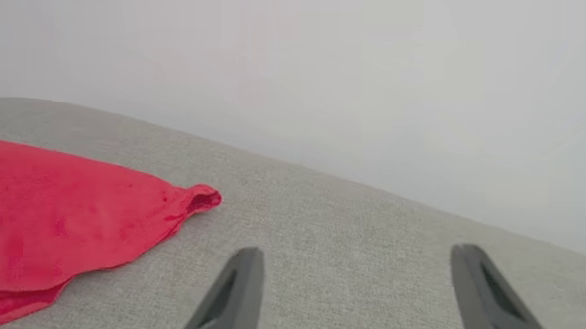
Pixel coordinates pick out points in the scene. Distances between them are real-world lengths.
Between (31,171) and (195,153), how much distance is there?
15.2 cm

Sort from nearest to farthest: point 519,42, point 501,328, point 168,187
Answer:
point 501,328
point 168,187
point 519,42

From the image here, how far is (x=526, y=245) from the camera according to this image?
41.3 cm

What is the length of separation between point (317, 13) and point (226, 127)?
192 millimetres

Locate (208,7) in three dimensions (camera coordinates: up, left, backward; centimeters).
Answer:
(18.0, 9.6, -57.4)

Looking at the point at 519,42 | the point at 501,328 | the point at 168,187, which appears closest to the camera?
the point at 501,328

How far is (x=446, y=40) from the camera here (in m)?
0.544

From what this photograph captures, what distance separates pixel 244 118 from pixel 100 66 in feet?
0.617

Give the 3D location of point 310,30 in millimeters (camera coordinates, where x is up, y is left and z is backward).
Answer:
(155, -20, -564)

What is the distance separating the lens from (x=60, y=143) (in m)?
0.413

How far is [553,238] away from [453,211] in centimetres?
16.1

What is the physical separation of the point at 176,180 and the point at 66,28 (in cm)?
34.0

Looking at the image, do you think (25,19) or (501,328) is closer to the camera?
(501,328)

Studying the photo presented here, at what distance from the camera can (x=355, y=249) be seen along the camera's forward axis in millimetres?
354

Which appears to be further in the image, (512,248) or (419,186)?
(419,186)

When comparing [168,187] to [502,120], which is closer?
[168,187]

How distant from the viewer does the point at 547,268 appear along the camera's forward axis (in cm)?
38.2

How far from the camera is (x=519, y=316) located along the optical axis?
2.99 inches

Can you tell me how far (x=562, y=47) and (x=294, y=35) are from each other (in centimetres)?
31.5

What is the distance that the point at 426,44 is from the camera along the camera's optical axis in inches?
21.59

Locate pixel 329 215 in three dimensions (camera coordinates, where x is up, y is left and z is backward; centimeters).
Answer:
(-4.3, -3.0, -39.1)

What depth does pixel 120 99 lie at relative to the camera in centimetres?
65.3

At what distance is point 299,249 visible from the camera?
0.342 meters
